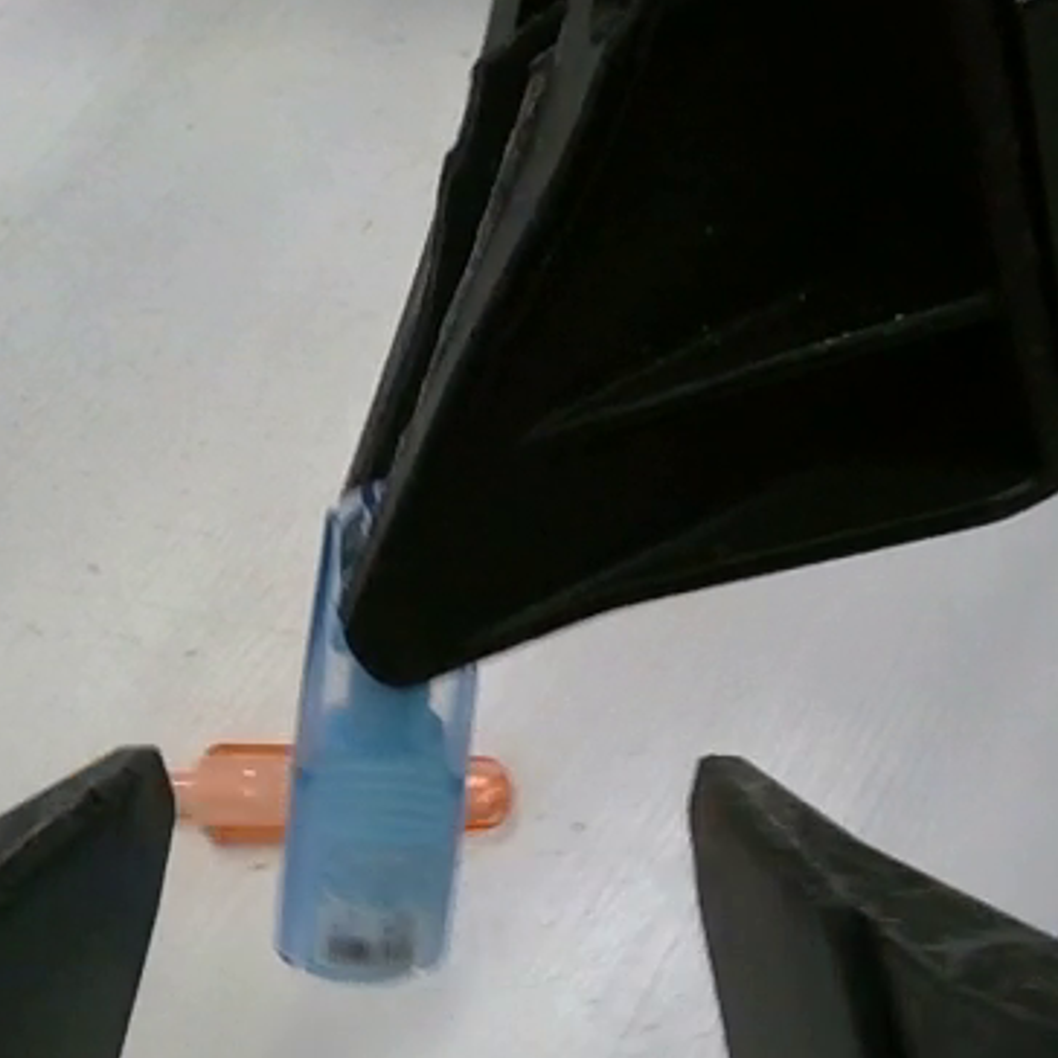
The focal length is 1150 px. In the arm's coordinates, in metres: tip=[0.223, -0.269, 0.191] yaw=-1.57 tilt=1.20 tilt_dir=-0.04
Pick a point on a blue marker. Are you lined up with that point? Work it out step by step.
Blue marker: at (382, 754)
Where the gripper would land if lowered vertically: (421, 789)
Gap right in the picture ~ -0.005 m
Gap up in the picture ~ 0.004 m
Picture right, in the arm's axes = (cos(yaw), sin(yaw)) = (cos(-1.57), sin(-1.57)) = (0.001, -1.000)
Picture up, in the arm's axes = (-sin(yaw), cos(yaw)) = (1.000, 0.001)
Move = gap right * picture right + gap up * picture up = -0.005 * (0.001, -1.000) + 0.004 * (1.000, 0.001) = (0.004, 0.005) m
New position = tip + move = (0.223, -0.269) + (0.004, 0.005) = (0.227, -0.264) m
Distance to move = sqrt(0.004**2 + 0.005**2) = 0.006 m
Lined up (within 0.02 m)? 0.006 < 0.02, so yes
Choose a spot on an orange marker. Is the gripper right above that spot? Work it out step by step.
Orange marker: at (233, 792)
Where the gripper would land if lowered vertically: (421, 789)
Gap right in the picture ~ -0.041 m
Gap up in the picture ~ 0.027 m
Picture right, in the arm's axes = (cos(yaw), sin(yaw)) = (cos(-1.57), sin(-1.57)) = (0.001, -1.000)
Picture up, in the arm's axes = (-sin(yaw), cos(yaw)) = (1.000, 0.001)
Move = gap right * picture right + gap up * picture up = -0.041 * (0.001, -1.000) + 0.027 * (1.000, 0.001) = (0.027, 0.041) m
New position = tip + move = (0.223, -0.269) + (0.027, 0.041) = (0.250, -0.228) m
Distance to move = sqrt(0.027**2 + 0.041**2) = 0.049 m
Lined up (within 0.02 m)? 0.049 >= 0.02, so no
